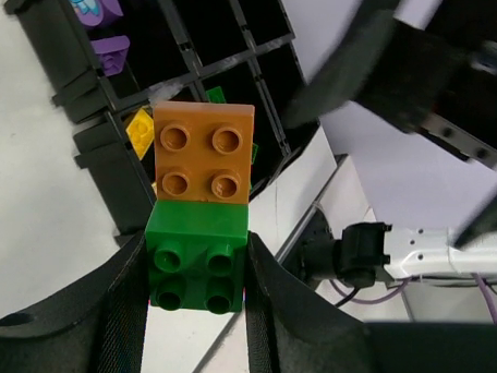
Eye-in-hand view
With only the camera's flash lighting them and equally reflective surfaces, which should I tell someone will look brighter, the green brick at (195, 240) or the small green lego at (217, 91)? the green brick
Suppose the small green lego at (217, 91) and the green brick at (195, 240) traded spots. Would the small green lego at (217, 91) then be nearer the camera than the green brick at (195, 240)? yes
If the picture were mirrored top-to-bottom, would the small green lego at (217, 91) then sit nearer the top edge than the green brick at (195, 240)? no
